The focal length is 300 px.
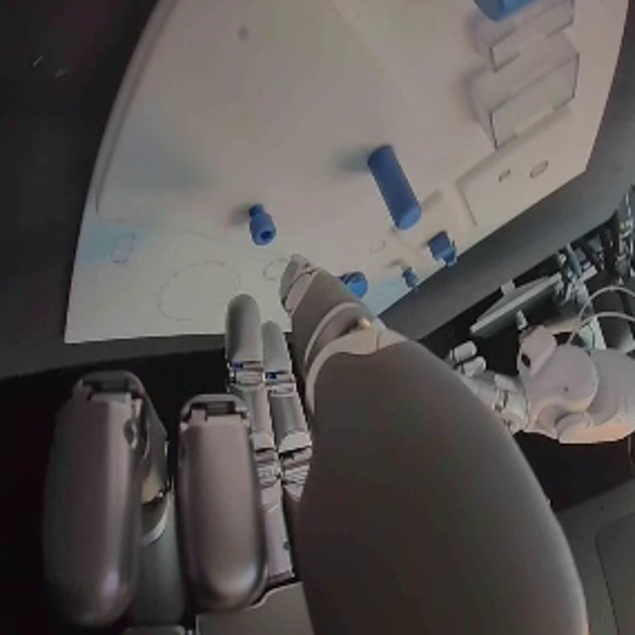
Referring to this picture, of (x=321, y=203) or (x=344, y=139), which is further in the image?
(x=321, y=203)

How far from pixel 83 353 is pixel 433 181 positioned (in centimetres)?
29.9

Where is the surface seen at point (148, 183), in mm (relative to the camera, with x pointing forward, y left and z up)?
(125, 77, 52)

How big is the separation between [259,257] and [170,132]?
0.370ft

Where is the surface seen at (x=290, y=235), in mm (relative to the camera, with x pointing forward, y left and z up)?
(215, 19, 47)

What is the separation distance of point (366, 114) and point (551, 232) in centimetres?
51.2

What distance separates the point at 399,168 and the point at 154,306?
0.184 metres

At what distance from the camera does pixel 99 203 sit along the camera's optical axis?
11.7 centimetres

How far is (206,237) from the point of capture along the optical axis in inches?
7.06

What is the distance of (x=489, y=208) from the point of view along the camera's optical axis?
28.1 cm

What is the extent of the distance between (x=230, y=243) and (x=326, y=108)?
92mm

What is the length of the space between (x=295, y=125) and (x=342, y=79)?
2.9cm

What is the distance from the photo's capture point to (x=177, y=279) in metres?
0.201

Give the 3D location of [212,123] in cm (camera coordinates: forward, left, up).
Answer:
(12.1, 4.6, 6.9)

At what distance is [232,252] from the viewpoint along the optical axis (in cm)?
20.4

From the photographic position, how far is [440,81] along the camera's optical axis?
14.4 cm

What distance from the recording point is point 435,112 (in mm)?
163

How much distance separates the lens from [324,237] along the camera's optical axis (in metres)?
0.235

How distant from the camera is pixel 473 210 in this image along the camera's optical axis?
0.901 feet

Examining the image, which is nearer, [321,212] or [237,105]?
[237,105]

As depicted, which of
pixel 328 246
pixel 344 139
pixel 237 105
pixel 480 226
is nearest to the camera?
pixel 237 105

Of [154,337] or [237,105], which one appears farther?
[154,337]

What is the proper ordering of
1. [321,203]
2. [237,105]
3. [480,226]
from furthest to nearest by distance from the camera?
[480,226] > [321,203] > [237,105]
